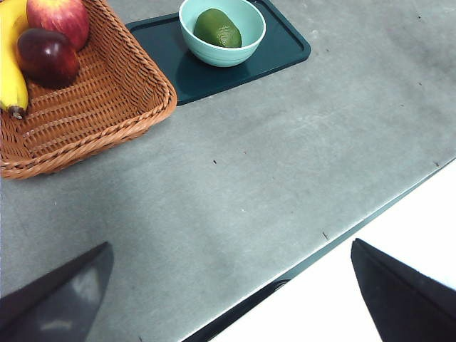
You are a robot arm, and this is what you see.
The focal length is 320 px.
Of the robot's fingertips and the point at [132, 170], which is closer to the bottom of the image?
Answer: The robot's fingertips are closer to the bottom edge than the point at [132, 170].
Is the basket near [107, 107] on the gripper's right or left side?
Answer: I'm going with left.
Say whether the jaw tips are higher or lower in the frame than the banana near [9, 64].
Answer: The jaw tips are lower in the frame.
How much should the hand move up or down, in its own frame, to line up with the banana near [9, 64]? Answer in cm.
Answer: Move the gripper 5.6 cm up.
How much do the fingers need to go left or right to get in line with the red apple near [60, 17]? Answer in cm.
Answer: 20.3 cm left, approximately.
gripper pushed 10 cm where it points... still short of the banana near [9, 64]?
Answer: yes
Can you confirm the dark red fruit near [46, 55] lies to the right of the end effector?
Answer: no
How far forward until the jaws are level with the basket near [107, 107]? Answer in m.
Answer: 0.298 m along the approach axis.
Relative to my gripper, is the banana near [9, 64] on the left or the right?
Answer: It's left for the banana near [9, 64].
